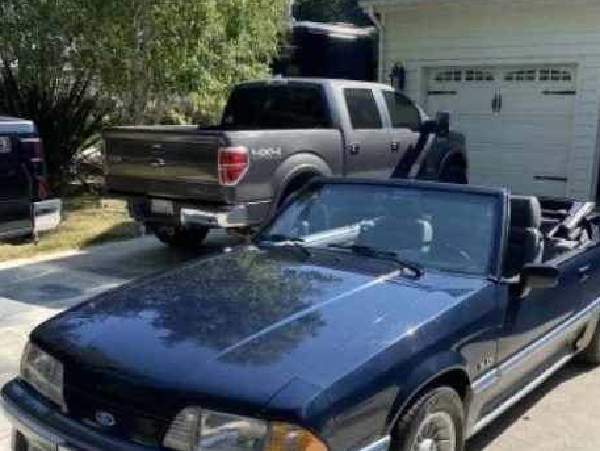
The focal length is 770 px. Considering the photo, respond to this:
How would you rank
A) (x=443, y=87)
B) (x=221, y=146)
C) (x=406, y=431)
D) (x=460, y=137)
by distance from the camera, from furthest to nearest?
(x=443, y=87), (x=460, y=137), (x=221, y=146), (x=406, y=431)

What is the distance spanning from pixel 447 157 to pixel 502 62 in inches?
142

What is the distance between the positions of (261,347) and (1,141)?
488 centimetres

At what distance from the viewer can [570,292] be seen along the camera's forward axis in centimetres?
443

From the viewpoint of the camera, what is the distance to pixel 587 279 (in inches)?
185

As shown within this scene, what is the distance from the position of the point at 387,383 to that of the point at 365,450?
26 centimetres

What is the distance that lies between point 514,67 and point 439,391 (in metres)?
10.8

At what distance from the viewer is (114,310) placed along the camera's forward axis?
11.0 ft

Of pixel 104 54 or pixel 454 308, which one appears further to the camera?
pixel 104 54

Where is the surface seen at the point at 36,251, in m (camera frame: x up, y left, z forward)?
(-0.30, 2.91, 8.70)

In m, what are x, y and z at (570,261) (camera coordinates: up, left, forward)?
(-0.21, -1.57, 4.44)

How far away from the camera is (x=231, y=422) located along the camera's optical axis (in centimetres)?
255

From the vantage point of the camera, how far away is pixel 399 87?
13987mm

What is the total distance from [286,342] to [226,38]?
32.7 feet

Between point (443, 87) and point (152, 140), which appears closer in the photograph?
point (152, 140)

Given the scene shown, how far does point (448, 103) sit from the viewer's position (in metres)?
13.7

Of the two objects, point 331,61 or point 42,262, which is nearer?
point 42,262

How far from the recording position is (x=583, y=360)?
5307 millimetres

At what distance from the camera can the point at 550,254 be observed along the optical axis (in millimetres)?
4400

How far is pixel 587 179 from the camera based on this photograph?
1222 cm

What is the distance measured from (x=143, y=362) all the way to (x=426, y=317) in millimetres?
1155

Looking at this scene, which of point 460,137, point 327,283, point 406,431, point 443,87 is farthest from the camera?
point 443,87

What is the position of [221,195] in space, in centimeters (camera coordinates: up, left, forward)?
(27, 72, 723)
